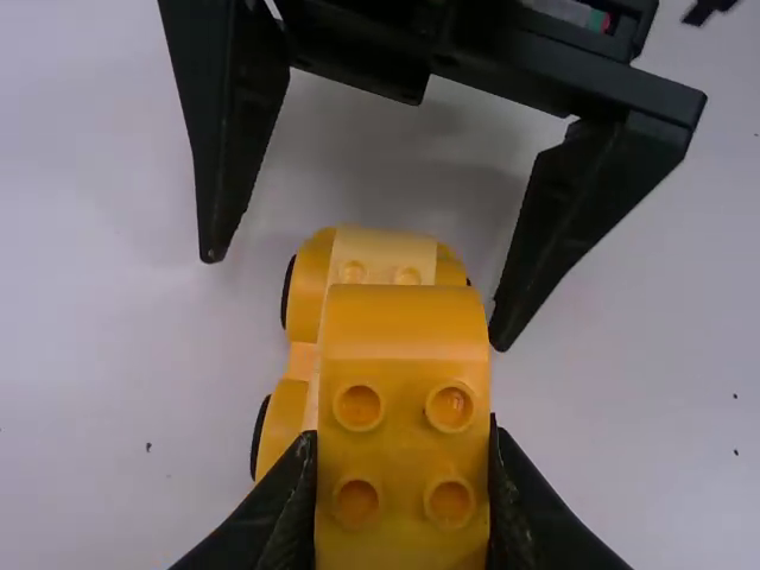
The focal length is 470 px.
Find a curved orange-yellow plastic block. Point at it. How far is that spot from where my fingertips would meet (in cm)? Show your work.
Where the fingertips would meet: pixel (392, 457), depth ≈ 9.5 cm
Curved orange-yellow plastic block: pixel (401, 382), depth ≈ 8.4 cm
Forward = object depth - fingertip depth = 8.4 - 9.5 = -1.1 cm
Right of the fingertips ≈ 0.2 cm
Down from the fingertips ≈ -1.8 cm
Total distance = √(forward² + right² + down²) = √((-1.1)² + 0.2² + (-1.8)²) = 2.1 cm
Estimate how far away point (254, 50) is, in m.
0.127
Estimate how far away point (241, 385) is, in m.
0.162
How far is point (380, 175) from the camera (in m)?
0.192
